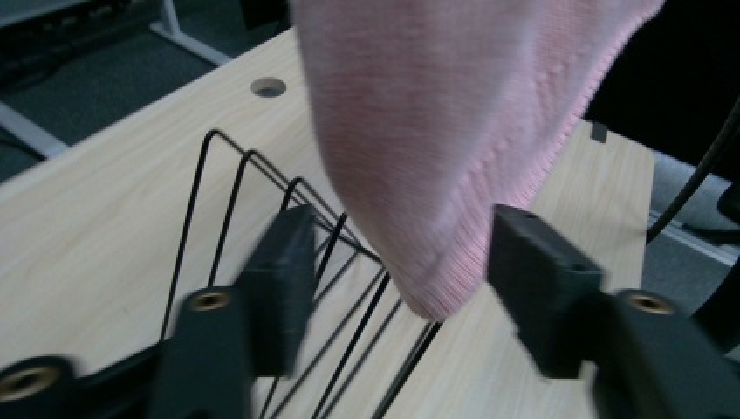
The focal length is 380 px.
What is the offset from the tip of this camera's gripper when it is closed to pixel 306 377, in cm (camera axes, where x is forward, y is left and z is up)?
(18.9, 6.1, -12.7)

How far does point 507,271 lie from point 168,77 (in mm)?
1894

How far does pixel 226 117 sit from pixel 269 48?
0.180 metres

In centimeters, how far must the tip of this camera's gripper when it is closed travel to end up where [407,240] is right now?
1.6

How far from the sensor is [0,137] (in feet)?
4.358

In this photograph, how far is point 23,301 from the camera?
0.313 m

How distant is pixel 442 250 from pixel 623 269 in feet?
1.239

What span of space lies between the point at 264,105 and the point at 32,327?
340mm

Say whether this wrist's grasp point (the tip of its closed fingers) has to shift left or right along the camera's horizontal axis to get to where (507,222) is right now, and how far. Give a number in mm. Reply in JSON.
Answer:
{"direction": "right", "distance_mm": 24}

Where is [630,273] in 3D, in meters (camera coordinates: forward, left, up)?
(0.409, -0.283, -0.069)

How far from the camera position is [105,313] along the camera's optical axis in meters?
0.315

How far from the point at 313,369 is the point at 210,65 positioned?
1769 millimetres

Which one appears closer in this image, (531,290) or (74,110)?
(531,290)

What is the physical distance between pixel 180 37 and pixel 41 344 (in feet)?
6.228

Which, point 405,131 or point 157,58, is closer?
point 405,131

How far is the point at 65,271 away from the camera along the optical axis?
33.4 centimetres

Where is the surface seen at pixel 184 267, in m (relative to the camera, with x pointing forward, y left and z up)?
(0.349, 0.172, -0.054)

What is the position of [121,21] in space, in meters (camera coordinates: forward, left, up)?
(1.855, 1.229, 0.929)

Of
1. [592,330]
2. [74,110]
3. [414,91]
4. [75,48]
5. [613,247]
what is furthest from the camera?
[75,48]

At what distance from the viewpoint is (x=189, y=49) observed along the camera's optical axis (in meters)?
1.772

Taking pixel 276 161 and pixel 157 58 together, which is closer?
pixel 276 161

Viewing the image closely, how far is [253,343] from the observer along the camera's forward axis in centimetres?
7.4

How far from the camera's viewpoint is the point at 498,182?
13.8 centimetres

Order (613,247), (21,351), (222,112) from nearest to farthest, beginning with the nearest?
(21,351), (613,247), (222,112)

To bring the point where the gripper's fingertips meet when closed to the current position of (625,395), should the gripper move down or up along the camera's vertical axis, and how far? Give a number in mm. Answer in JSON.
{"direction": "down", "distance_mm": 23}

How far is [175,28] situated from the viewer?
71.47 inches

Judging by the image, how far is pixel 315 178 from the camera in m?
0.440
